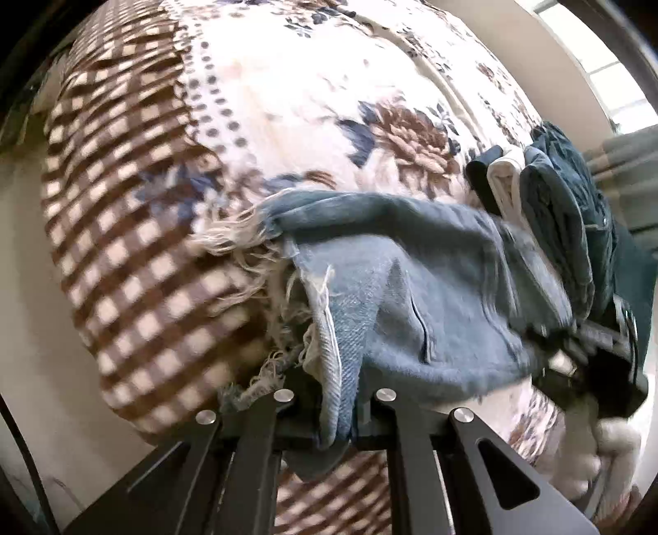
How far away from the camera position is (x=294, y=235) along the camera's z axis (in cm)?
14.5

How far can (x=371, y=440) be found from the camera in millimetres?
60

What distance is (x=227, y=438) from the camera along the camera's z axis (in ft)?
0.18

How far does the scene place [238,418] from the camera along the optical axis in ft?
0.21

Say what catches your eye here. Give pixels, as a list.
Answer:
- jeans (411, 288)
- blanket (267, 103)
